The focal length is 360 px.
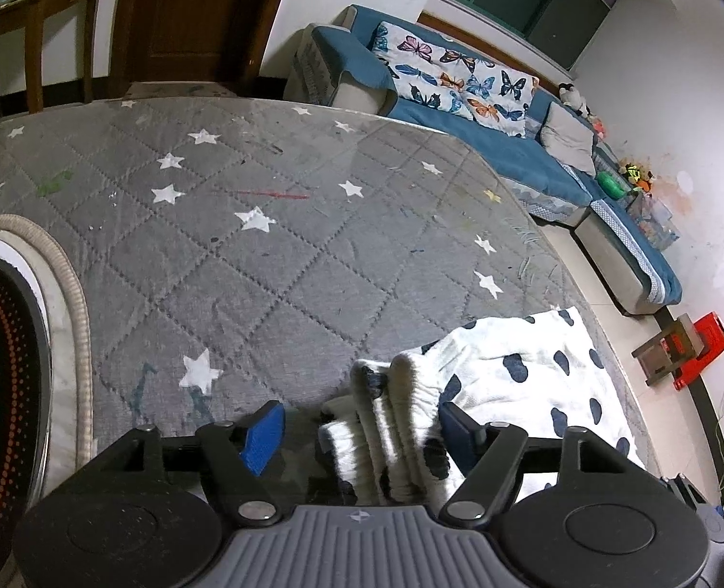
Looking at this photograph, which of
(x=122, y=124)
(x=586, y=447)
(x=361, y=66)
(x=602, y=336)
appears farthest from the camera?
(x=361, y=66)

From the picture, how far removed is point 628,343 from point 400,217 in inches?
83.16

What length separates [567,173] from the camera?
1.990 metres

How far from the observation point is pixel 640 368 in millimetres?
1593

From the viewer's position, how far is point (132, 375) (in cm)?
14.3

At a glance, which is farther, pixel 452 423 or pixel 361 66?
pixel 361 66

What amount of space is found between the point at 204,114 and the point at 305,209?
0.171 meters

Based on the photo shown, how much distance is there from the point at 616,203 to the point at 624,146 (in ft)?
2.262

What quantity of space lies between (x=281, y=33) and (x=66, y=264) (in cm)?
197.5

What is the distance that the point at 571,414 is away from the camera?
192mm

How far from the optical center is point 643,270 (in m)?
1.647

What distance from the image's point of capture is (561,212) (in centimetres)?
195.8

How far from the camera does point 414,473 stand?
0.380 feet

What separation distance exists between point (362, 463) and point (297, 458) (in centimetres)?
4.0

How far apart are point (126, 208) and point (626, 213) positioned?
2.909 metres

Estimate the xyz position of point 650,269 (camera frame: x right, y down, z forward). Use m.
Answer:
(1.754, -0.194, 1.643)

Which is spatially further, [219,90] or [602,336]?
[219,90]

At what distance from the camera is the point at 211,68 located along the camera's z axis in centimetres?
171.1

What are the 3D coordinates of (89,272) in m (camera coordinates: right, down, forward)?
(-0.160, -0.016, 0.164)

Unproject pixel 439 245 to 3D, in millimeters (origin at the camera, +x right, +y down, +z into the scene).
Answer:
(64, -41, 293)

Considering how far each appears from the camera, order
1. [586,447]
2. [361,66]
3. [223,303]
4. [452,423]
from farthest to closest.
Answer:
[361,66] > [223,303] > [452,423] > [586,447]

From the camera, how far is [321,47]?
125.2cm

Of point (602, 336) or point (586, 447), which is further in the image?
point (602, 336)
